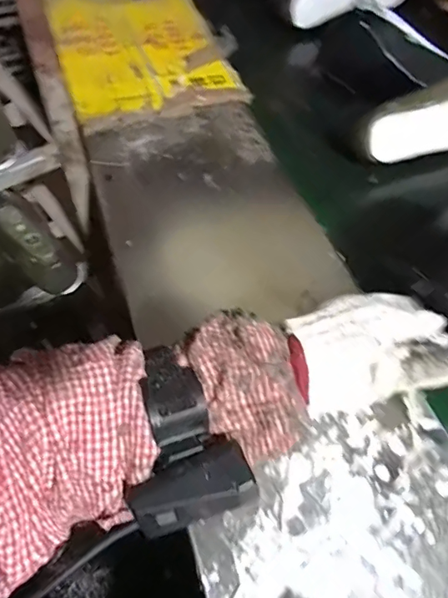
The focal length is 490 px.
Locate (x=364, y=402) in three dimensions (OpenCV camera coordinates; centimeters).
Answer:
(10.3, 7.6, 35.5)

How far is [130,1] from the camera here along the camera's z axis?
32.90 inches

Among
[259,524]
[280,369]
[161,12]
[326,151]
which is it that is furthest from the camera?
[161,12]

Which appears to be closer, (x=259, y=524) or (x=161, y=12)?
(x=259, y=524)

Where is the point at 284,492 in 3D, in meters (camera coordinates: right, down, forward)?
(0.045, 0.143, 0.357)

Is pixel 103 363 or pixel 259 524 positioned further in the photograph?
pixel 259 524

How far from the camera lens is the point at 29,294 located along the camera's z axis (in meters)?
0.692

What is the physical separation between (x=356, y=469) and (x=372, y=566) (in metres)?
0.067

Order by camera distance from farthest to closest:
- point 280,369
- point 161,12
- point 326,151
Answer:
point 161,12, point 326,151, point 280,369

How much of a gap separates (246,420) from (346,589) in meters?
0.137

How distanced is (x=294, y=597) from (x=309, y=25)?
0.876 m

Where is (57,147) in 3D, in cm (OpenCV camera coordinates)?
(-19.3, -17.4, 57.3)

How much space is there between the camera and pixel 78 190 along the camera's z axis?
62.1 centimetres

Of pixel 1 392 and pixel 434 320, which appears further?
pixel 434 320

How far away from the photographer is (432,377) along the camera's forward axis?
353 millimetres

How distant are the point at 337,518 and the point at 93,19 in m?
0.810

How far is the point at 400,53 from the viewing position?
0.805 meters

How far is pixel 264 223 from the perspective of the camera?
635 mm

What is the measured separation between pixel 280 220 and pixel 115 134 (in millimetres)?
233

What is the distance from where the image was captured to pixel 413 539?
0.341m

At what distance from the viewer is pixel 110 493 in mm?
277

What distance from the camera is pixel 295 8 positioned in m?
0.839

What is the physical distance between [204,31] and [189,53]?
0.226ft
